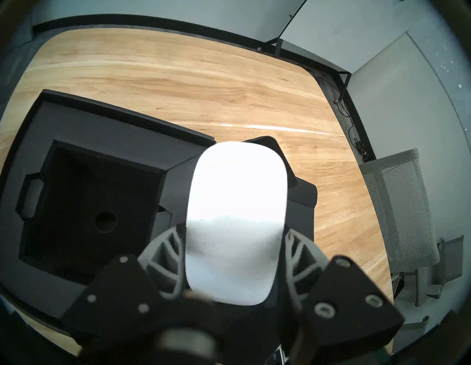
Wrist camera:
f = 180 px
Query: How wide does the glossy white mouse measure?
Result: about 5.6 cm
